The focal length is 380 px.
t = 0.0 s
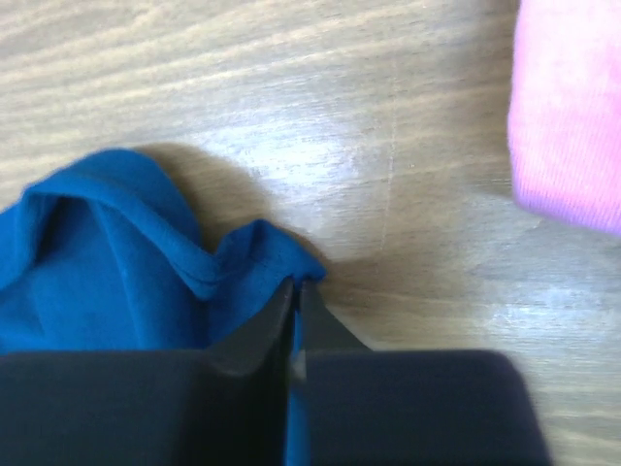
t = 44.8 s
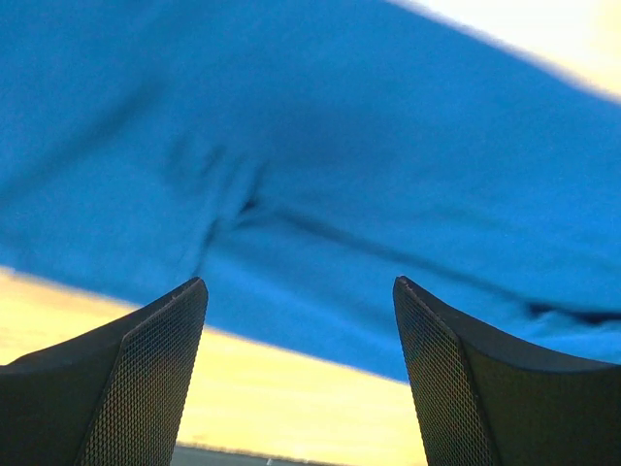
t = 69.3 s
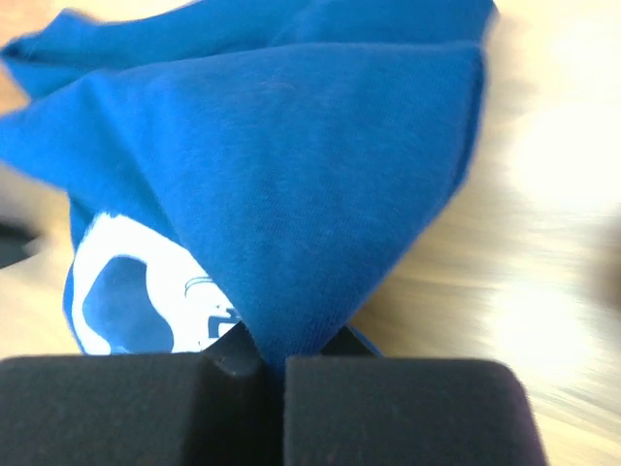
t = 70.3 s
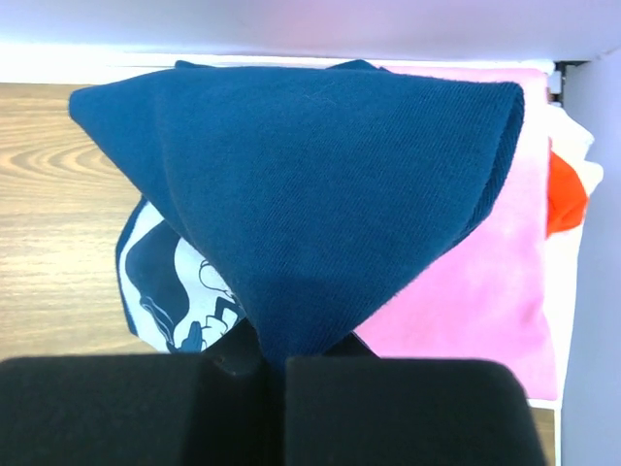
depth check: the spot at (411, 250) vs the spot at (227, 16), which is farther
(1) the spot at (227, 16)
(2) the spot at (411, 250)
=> 1
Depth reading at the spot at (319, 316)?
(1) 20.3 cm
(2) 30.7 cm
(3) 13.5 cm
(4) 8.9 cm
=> 4
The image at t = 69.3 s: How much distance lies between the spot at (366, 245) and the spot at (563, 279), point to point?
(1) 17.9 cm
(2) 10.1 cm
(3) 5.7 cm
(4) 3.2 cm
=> 2
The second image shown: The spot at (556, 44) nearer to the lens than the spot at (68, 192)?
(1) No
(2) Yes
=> 2
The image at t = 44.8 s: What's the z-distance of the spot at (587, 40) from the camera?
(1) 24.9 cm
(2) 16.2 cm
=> 2
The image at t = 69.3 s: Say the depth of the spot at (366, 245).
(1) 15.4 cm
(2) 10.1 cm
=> 2
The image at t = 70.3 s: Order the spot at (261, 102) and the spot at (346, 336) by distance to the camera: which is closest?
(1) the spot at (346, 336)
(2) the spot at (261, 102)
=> 1
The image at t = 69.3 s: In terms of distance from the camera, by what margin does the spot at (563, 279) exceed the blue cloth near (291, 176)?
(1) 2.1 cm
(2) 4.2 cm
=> 2
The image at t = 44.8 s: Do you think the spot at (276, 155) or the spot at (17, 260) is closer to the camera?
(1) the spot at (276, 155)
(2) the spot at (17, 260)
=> 1
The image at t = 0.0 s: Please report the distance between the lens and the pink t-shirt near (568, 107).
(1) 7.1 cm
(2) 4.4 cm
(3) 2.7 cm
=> 1
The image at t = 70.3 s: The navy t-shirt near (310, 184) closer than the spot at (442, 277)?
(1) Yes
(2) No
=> 1
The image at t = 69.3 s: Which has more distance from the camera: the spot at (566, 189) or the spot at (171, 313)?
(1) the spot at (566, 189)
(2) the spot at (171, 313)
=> 2
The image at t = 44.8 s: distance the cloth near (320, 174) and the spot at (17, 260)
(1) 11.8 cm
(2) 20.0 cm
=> 2
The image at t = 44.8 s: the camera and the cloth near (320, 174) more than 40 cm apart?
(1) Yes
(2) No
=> 2
